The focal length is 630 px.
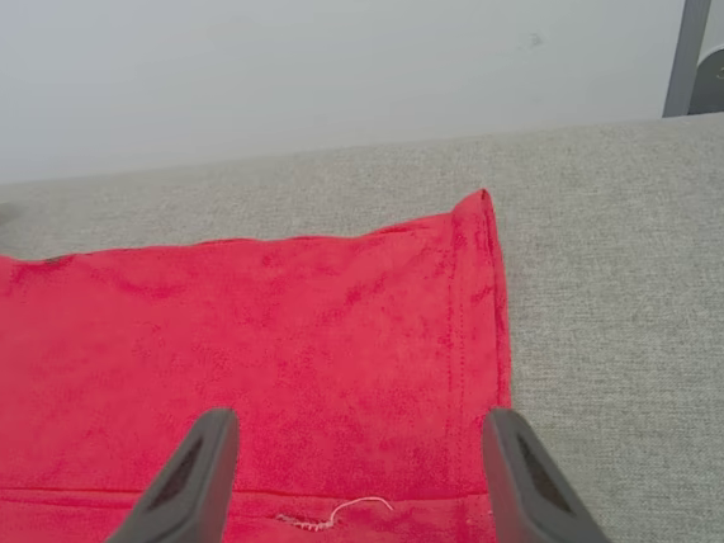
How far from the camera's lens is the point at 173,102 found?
1.831 ft

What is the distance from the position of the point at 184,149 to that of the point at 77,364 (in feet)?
1.183

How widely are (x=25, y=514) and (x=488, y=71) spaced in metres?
0.441

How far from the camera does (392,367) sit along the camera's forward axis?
23.7cm

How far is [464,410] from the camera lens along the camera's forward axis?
216mm

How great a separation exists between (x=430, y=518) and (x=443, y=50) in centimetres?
39.9

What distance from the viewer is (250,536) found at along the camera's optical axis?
200 millimetres

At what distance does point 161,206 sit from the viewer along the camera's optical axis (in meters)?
0.357

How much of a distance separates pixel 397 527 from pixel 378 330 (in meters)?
0.081

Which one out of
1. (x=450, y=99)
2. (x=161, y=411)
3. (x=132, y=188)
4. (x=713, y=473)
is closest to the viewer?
(x=713, y=473)

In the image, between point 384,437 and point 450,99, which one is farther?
point 450,99

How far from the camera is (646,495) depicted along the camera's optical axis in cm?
19.3

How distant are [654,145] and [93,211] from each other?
1.006ft

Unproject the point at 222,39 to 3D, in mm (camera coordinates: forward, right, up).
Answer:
(513, -111, 184)

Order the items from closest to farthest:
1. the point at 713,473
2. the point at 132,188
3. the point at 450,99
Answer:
the point at 713,473 < the point at 132,188 < the point at 450,99

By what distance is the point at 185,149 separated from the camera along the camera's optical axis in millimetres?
594

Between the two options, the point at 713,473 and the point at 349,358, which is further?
the point at 349,358

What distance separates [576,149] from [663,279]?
4.08 inches

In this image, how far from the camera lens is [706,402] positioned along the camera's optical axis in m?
0.211

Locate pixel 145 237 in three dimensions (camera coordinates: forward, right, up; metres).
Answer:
(0.332, -0.114, 0.017)

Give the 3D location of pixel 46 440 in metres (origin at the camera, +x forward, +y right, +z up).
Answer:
(0.246, -0.127, -0.068)

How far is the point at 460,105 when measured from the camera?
536 millimetres

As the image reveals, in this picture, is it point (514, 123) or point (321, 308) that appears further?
point (514, 123)
